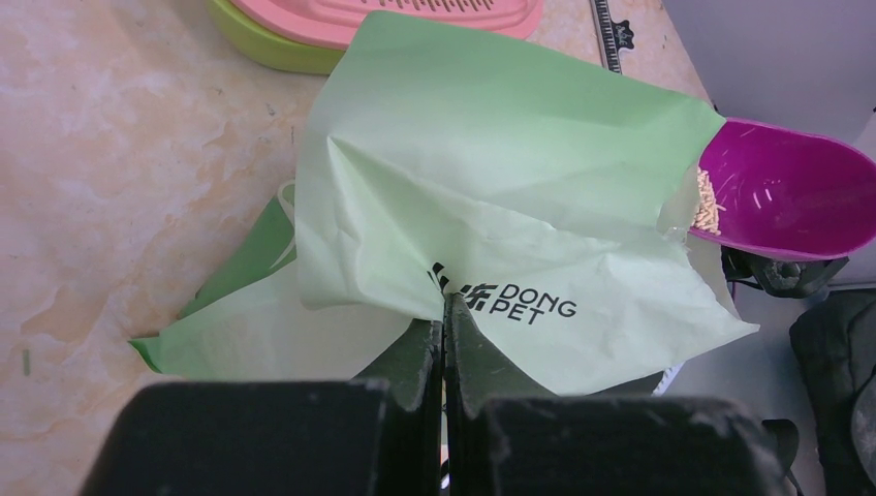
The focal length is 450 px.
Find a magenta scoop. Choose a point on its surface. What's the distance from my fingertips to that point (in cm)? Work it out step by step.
Where the fingertips would meet: pixel (445, 306), depth ≈ 14.9 cm
Magenta scoop: pixel (792, 178), depth ≈ 21.5 cm
Forward = object depth − fingertip depth = 21.5 − 14.9 = 6.6 cm
Right of the fingertips ≈ 16.9 cm
Down from the fingertips ≈ -5.3 cm
Total distance = √(forward² + right² + down²) = √(6.6² + 16.9² + (-5.3)²) = 18.9 cm
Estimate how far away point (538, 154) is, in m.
0.12
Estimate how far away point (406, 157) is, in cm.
10.7
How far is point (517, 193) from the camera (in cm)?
11.8
